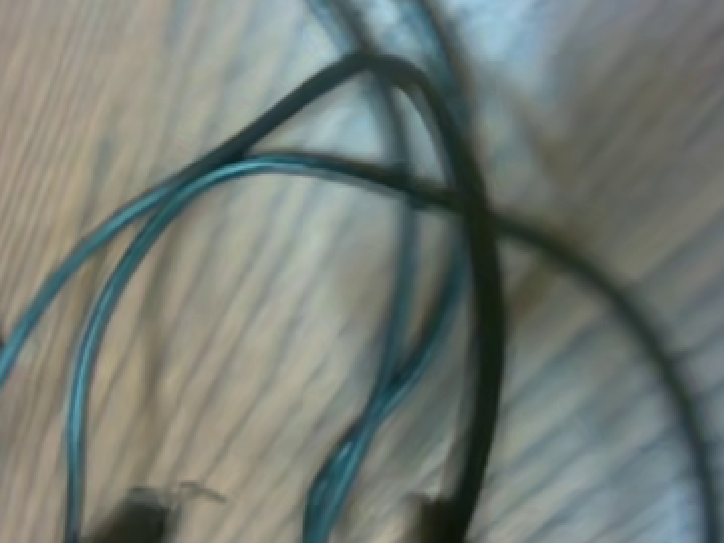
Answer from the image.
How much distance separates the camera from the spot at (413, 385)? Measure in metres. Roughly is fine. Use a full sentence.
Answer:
In this image, the depth of the spot at (413, 385) is roughly 0.16 m.
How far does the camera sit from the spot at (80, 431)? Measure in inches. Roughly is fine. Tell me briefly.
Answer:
The spot at (80, 431) sits 8 in from the camera.
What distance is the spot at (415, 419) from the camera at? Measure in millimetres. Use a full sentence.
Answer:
In camera coordinates, the spot at (415, 419) has a depth of 164 mm.
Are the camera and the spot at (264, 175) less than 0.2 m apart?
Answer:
yes
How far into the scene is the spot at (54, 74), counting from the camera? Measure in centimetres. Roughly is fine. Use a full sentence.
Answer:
The range from the camera to the spot at (54, 74) is 16 cm.
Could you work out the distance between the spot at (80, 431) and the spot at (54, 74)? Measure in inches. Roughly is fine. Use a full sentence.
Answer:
The actual distance between the spot at (80, 431) and the spot at (54, 74) is close to 4 in.
